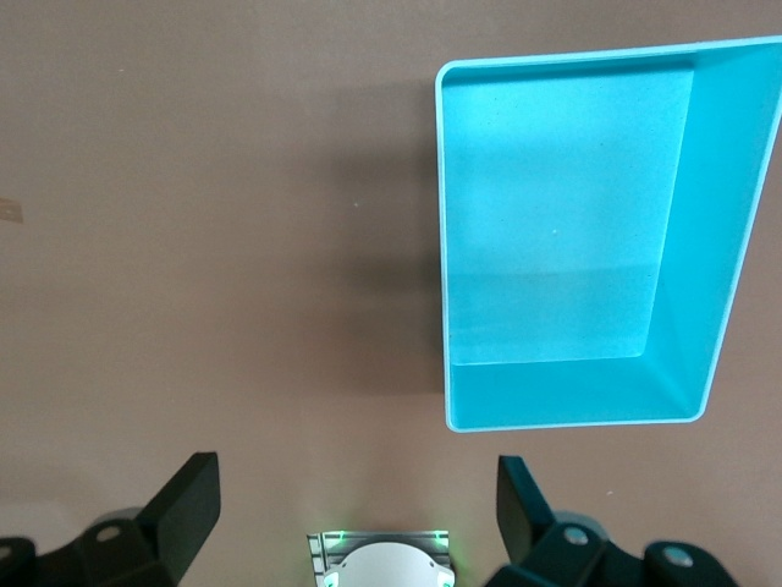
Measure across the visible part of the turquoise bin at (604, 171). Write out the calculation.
Real size ≈ 32.1 cm
Edge pixels: (608, 50), (620, 423)
Size in the image = √((620 − 608)² + (423 − 50)²) = 373 px
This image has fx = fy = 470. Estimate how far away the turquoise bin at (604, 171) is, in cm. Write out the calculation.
Distance from the camera = focal length × real size / size in the image = 470 × 32.1 / 373 = 40.4 cm
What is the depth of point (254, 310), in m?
0.51
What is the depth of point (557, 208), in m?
0.46
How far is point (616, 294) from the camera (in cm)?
49.5
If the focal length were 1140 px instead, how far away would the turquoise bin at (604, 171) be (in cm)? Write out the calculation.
Distance from the camera = focal length × real size / size in the image = 1140 × 32.1 / 373 = 98.1 cm
